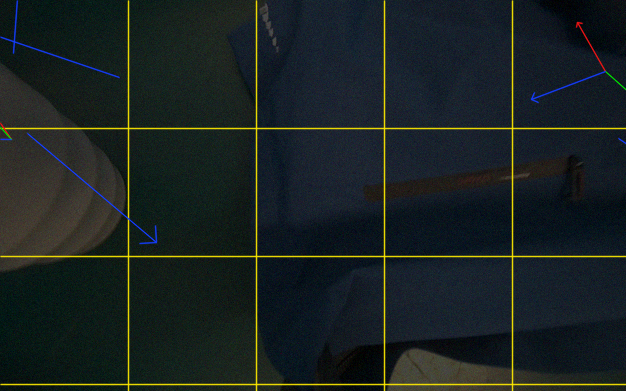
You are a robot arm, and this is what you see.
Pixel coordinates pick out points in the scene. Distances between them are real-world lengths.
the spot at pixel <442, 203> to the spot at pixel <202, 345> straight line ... 0.211 meters.
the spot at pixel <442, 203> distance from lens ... 0.165 meters.
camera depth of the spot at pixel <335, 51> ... 0.181 meters.
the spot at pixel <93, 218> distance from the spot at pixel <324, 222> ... 0.164 meters.
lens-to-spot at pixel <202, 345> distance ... 0.171 meters.
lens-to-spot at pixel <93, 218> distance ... 0.154 meters.
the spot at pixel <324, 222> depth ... 0.166 meters.
